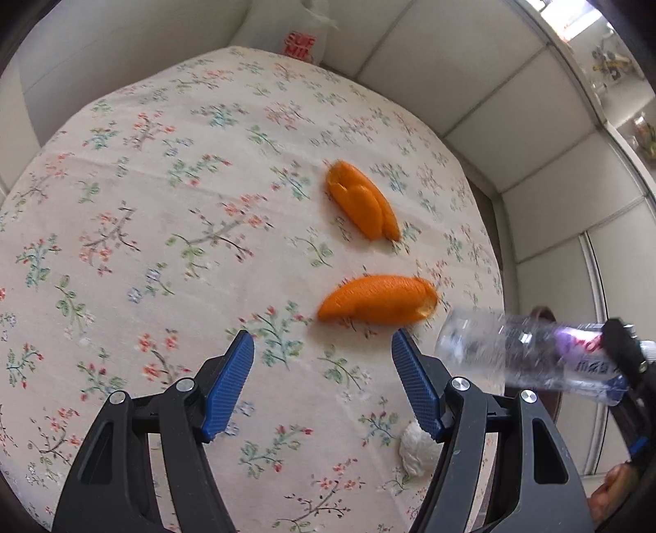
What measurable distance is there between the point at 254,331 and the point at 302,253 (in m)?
0.069

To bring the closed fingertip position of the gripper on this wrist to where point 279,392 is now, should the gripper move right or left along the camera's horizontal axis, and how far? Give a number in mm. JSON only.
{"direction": "left", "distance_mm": 29}

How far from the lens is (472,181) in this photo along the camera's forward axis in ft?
3.096

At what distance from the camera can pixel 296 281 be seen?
0.599 ft

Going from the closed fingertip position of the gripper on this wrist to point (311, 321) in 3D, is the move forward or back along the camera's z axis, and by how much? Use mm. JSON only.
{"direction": "forward", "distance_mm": 47}

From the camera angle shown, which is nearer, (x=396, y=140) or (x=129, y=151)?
(x=129, y=151)

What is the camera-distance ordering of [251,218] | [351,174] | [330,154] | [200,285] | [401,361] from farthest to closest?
1. [330,154]
2. [351,174]
3. [251,218]
4. [200,285]
5. [401,361]

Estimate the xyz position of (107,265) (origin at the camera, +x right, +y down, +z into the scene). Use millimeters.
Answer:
(-147, -4, 126)

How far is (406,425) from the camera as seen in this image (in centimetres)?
17.8

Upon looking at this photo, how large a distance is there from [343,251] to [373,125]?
0.213 meters

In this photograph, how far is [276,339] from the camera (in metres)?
0.163

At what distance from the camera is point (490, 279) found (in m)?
0.305

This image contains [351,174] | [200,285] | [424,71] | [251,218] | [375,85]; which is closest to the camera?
[200,285]

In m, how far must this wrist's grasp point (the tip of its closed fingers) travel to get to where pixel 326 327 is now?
0.050

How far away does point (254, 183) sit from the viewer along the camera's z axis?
0.195 metres

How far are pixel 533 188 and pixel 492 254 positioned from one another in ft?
2.618

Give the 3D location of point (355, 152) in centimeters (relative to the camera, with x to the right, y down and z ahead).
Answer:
(3.6, -13.4, 26.1)

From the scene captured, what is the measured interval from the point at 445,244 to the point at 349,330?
6.67 inches

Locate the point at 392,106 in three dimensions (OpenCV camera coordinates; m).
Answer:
(0.116, -0.279, 0.351)

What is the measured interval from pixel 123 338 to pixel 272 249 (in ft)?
0.409

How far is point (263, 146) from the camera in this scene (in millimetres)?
213

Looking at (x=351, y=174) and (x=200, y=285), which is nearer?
(x=200, y=285)

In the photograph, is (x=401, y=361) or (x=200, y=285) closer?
(x=401, y=361)

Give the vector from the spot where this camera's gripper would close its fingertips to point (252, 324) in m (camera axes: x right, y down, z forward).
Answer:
(-0.046, 0.000, 0.029)

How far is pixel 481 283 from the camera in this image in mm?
287

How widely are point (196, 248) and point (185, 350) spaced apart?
69 mm

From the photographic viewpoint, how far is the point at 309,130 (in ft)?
0.801
